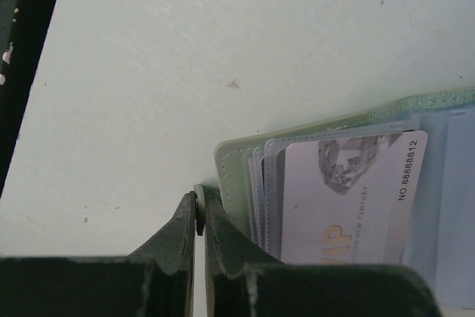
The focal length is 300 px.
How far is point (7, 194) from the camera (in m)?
0.18
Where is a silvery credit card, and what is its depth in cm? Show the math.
Position in the image: (350, 175)
Edges: (283, 197), (413, 197)
Size in the image = 413 - 283 = 130 px
Real size ≈ 4.9 cm
Depth = focal length · real size / size in the image = 300 · 4.9 / 130 = 11.3 cm
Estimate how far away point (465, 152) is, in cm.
10.9
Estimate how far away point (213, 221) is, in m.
0.10
